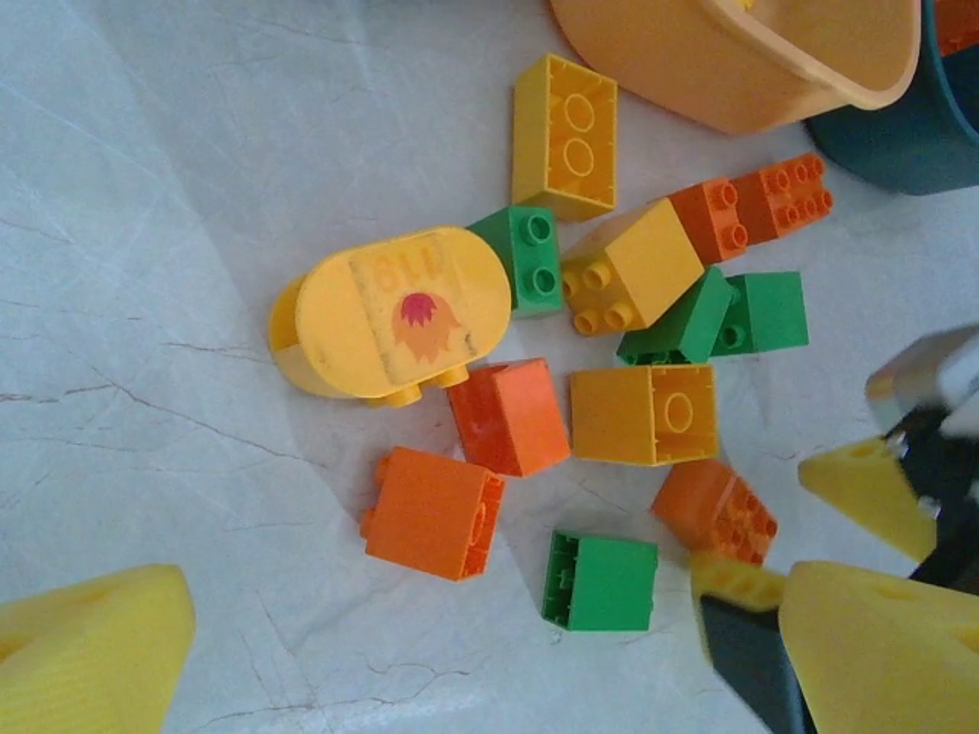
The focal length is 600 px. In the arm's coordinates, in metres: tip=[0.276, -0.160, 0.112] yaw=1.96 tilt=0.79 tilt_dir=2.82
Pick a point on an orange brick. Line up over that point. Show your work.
Orange brick: at (436, 513)
Where the gripper would land: (303, 525)
Error right in the picture ≈ 0.029 m
Error up in the picture ≈ 0.004 m
Picture right, in the arm's axes = (cos(yaw), sin(yaw)) = (cos(1.96), sin(1.96)) = (-0.379, 0.925)
Picture up, in the arm's axes = (-sin(yaw), cos(yaw)) = (-0.925, -0.379)
Move = error right × picture right + error up × picture up = 0.029 × (-0.379, 0.925) + 0.004 × (-0.925, -0.379) = (-0.015, 0.025) m
Target = tip + move = (0.276, -0.160) + (-0.015, 0.025) = (0.261, -0.135) m
Length of the move = √((-0.015)² + 0.025²) = 0.029 m
Lined up to begin with (within 0.02 m)? 0.029 ≥ 0.02, so no
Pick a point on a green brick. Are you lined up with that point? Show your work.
Green brick: at (601, 580)
Where the gripper would land: (303, 525)
Error right in the picture ≈ 0.099 m
Error up in the picture ≈ -0.024 m
Picture right, in the arm's axes = (cos(yaw), sin(yaw)) = (cos(1.96), sin(1.96)) = (-0.379, 0.925)
Picture up, in the arm's axes = (-sin(yaw), cos(yaw)) = (-0.925, -0.379)
Move = error right × picture right + error up × picture up = 0.099 × (-0.379, 0.925) + (-0.024) × (-0.925, -0.379) = (-0.015, 0.101) m
Target = tip + move = (0.276, -0.160) + (-0.015, 0.101) = (0.261, -0.059) m
Length of the move = √((-0.015)² + 0.101²) = 0.102 m
Lined up (within 0.02 m)? 0.102 ≥ 0.02, so no
